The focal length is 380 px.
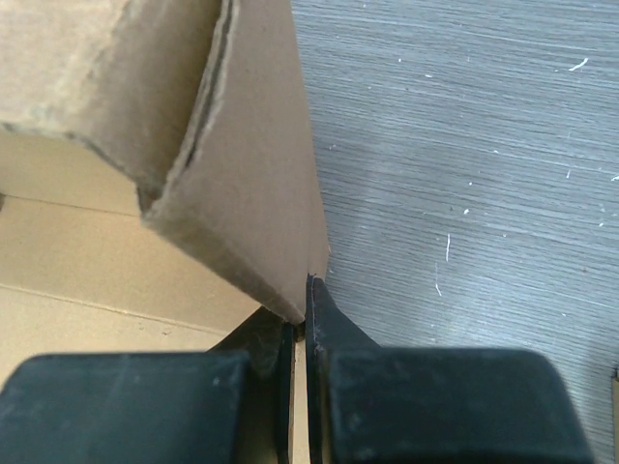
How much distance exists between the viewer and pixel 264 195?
8.0 centimetres

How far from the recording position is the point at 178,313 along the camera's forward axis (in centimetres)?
22.0

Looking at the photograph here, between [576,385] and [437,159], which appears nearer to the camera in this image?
[576,385]

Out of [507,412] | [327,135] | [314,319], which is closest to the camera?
[507,412]

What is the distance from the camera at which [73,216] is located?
23.8cm

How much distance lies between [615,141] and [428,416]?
0.269m

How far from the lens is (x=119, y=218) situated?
0.231m

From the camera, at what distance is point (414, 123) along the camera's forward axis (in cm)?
24.3

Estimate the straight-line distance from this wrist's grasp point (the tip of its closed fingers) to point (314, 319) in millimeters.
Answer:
51

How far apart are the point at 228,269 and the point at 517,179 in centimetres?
22.0

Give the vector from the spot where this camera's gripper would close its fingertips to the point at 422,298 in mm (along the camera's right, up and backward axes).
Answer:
(75, -20, -84)

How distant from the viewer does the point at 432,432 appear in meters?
0.030

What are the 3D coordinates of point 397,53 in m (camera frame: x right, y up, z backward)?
(0.061, 0.120, -0.248)

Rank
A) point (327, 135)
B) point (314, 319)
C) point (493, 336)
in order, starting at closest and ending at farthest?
point (314, 319) → point (493, 336) → point (327, 135)

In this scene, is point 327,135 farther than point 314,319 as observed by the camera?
Yes

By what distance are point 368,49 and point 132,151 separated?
0.241 meters

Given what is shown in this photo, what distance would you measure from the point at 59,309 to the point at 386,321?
0.661 ft

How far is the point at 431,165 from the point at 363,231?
0.060 meters

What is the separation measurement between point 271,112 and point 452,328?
0.194m

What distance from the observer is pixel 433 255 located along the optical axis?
0.770 ft

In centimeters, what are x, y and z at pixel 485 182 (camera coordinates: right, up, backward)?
(11.2, 3.3, -23.3)

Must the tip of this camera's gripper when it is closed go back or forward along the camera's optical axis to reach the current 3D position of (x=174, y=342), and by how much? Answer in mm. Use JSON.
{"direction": "forward", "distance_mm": 70}

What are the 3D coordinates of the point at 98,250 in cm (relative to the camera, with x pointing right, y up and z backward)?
(-12.6, -0.9, -23.1)

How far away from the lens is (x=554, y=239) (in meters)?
0.224

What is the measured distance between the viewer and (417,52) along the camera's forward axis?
24.6cm

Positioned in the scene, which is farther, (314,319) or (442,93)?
(442,93)

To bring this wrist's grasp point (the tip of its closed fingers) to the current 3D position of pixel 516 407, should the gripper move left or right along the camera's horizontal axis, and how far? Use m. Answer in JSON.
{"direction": "right", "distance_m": 0.020}
